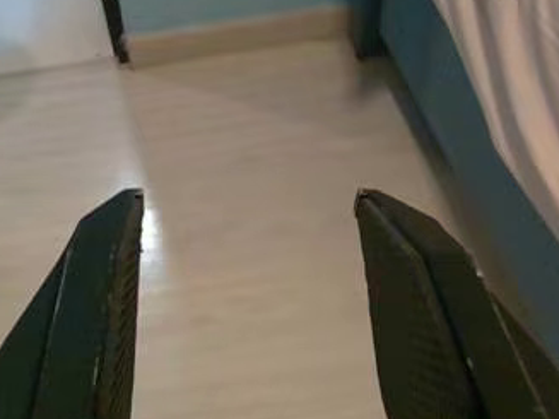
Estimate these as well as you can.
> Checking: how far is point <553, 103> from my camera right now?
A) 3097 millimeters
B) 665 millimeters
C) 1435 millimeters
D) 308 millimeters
B
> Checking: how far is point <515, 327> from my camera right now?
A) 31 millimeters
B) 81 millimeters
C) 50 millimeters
B
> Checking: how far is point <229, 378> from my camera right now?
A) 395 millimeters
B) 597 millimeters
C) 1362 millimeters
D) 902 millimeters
D
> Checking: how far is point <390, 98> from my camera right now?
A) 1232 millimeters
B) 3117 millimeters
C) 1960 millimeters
A
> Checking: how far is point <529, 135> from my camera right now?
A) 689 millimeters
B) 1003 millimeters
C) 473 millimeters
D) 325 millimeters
A
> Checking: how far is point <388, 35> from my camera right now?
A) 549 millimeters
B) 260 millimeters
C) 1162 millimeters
C
